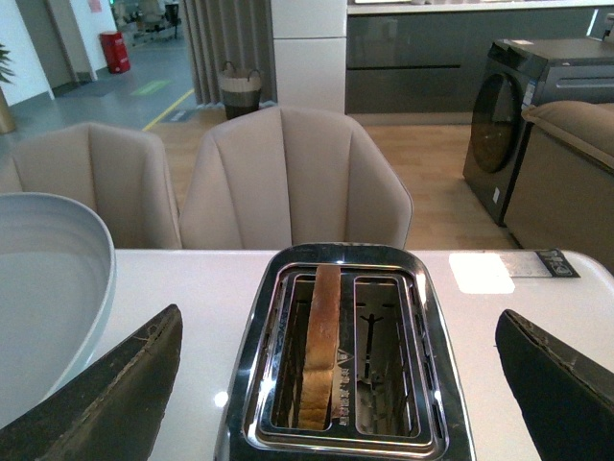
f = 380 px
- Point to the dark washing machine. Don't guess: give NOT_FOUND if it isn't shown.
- (522, 105)
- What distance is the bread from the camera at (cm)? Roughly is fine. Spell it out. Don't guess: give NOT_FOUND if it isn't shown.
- Twenty-four centimetres.
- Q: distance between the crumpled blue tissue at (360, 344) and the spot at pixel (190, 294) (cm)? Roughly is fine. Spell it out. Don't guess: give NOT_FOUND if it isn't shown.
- NOT_FOUND
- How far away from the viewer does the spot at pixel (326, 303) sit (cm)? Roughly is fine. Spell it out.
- Twenty-seven centimetres.
